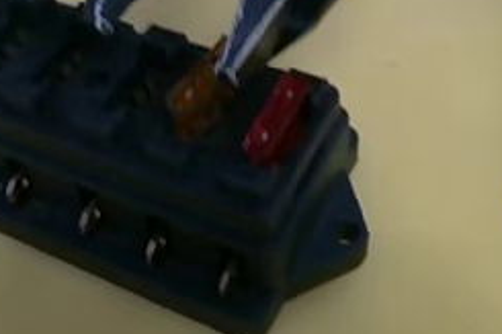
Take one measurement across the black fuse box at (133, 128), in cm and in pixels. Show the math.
Actual size ≈ 4.8 cm
Endpoints: (87, 270), (165, 32)
Apparent size = √((165 − 87)² + (270 − 32)²) = 250 px
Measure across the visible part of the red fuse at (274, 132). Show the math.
Actual size ≈ 1.8 cm
Endpoints: (256, 164), (307, 80)
Apparent size = √((307 − 256)² + (164 − 80)²) = 98 px
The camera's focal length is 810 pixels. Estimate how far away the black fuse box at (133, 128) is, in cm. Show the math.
Depth = focal length × actual size ÷ apparent size = 810 × 4.8 ÷ 250 = 15.6 cm
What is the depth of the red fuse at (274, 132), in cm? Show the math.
Depth = focal length × actual size ÷ apparent size = 810 × 1.8 ÷ 98 = 14.9 cm
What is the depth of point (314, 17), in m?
0.136
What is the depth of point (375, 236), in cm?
16.1
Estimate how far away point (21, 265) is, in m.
0.165
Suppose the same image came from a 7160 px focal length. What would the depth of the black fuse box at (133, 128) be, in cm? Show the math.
Depth = focal length × actual size ÷ apparent size = 7160 × 4.8 ÷ 250 = 137.5 cm
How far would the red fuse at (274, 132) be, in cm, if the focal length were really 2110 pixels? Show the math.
Depth = focal length × actual size ÷ apparent size = 2110 × 1.8 ÷ 98 = 38.8 cm
